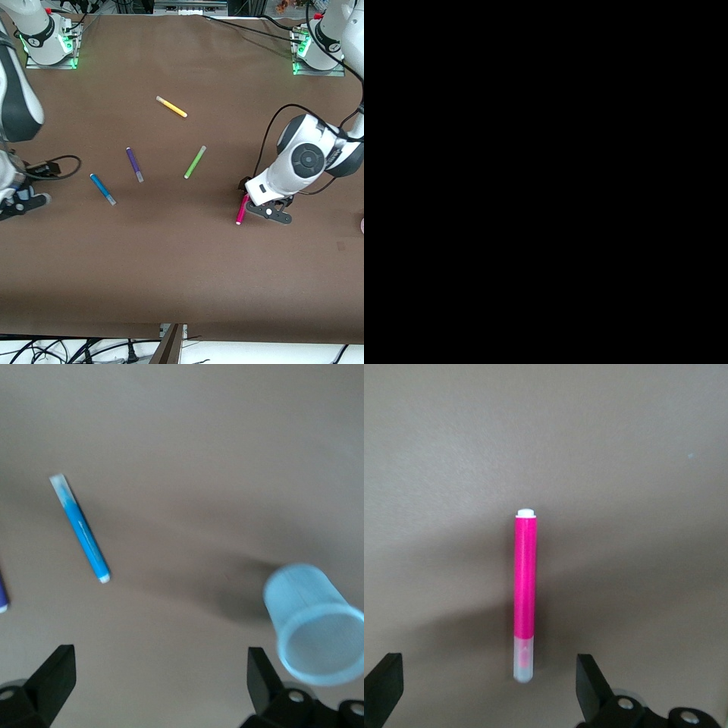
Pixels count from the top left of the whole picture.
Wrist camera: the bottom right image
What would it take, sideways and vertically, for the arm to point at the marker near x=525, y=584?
right by 2.2 cm, then up by 3.2 cm

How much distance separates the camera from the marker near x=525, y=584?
roughly 21.5 cm

